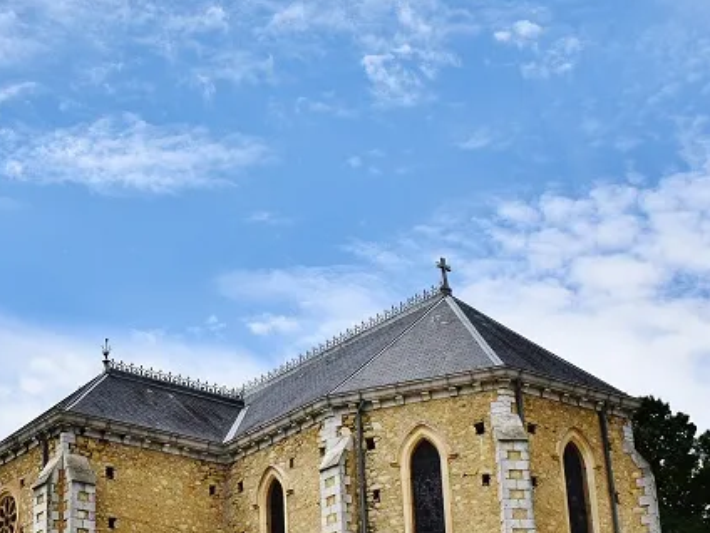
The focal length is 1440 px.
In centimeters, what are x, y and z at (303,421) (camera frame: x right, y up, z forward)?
(-127, -382, 3537)

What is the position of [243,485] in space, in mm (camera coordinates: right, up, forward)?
(-2890, -5711, 37312)

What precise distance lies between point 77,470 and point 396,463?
784 centimetres

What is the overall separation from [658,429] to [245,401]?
1807cm

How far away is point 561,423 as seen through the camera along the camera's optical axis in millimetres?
34205

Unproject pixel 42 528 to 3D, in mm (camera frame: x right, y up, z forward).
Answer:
(-7568, -6430, 34236)

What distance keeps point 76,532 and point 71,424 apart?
8.94ft

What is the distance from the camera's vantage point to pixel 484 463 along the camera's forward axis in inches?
1289

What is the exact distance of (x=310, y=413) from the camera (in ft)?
115

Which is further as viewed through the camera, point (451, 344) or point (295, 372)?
point (295, 372)

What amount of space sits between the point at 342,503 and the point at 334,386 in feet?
14.6

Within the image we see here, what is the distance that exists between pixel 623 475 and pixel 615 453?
0.53 m

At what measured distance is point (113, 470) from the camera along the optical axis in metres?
35.8

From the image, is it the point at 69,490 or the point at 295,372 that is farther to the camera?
the point at 295,372

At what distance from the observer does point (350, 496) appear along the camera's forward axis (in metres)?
33.3

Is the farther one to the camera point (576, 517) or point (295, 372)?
point (295, 372)

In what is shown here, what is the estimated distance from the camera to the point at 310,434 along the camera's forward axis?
35.2 m

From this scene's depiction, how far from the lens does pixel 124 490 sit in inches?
1411

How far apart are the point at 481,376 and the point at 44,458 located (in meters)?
11.2

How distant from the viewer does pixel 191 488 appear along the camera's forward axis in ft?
123

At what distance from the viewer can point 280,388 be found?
41.0m
